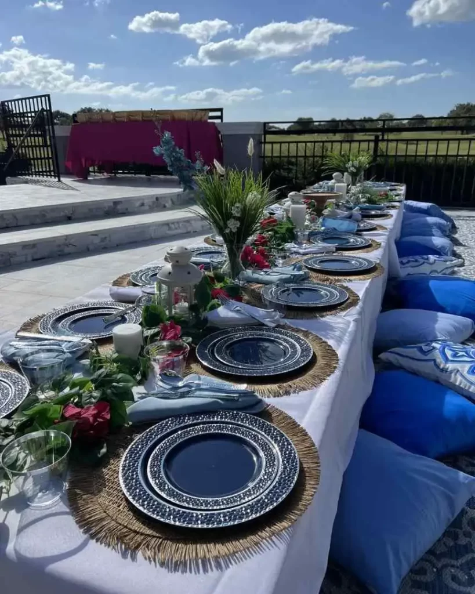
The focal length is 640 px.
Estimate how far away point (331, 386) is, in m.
1.39
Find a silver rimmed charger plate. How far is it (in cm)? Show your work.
Pixel: (195, 515)
Edges: (120, 478), (298, 466)
Size in the image = sqrt((298 - 120)**2 + (478 - 466)**2) = 178 px
Real size ~ 30.9 cm
Depth = focal length * real size / size in the image = 640 * 30.9 / 178 = 111.1 cm
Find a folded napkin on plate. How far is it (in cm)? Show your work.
Pixel: (240, 317)
Edges: (206, 317), (280, 315)
Size in the image = sqrt((280 - 206)**2 + (317 - 315)**2) = 74 px
Real size ~ 19.2 cm
Depth = focal length * real size / size in the image = 640 * 19.2 / 74 = 166.1 cm
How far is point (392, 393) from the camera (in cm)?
190.1
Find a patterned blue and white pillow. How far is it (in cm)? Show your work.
Pixel: (428, 265)
Edges: (400, 266), (463, 263)
Size in the image = sqrt((463 - 400)**2 + (266 - 263)**2) = 63 px
Real size ~ 33.5 cm
Depth = focal length * real size / size in the image = 640 * 33.5 / 63 = 340.3 cm
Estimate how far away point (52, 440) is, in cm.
111.8
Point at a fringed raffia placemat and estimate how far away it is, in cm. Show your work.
Pixel: (176, 542)
Edges: (76, 520), (311, 499)
Size in the image = sqrt((311 - 76)**2 + (520 - 499)**2) = 236 px
Real size ~ 38.6 cm
Depth = focal length * real size / size in the image = 640 * 38.6 / 236 = 104.7 cm
